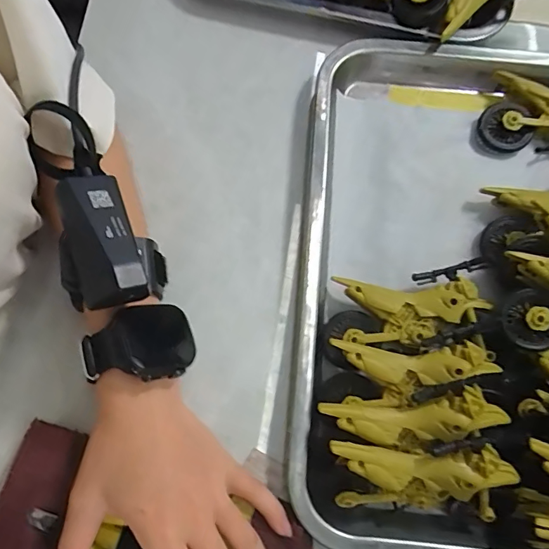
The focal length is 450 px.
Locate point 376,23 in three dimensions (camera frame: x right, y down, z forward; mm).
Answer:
(75, -187, 354)

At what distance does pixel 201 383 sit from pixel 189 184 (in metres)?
0.147

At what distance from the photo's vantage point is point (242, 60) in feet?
1.176

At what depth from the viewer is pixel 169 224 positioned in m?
0.324

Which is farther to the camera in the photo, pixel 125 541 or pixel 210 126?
pixel 210 126

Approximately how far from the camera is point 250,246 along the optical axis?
325 millimetres

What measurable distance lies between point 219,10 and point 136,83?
0.289 ft

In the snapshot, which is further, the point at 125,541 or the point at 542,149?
the point at 542,149

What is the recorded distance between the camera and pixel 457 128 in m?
0.352

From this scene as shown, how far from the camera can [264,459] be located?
285 mm

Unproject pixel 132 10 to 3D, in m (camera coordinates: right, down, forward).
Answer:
(-0.115, -0.211, 0.363)

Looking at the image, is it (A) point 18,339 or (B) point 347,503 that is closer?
(B) point 347,503

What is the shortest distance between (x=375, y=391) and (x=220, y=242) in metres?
0.147

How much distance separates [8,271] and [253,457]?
185 millimetres

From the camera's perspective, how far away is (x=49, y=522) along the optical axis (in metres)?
0.256

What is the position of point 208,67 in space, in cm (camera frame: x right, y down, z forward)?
(-5.3, -16.1, 35.6)

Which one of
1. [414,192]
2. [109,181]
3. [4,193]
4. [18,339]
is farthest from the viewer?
[414,192]

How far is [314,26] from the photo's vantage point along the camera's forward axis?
0.363 m

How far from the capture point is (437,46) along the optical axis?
1.154 ft

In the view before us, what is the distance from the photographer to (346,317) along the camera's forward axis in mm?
304

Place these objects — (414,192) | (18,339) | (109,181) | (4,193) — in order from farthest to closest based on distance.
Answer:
(414,192), (18,339), (109,181), (4,193)

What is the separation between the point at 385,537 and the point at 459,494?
2.07 inches

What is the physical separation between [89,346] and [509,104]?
1.122 feet
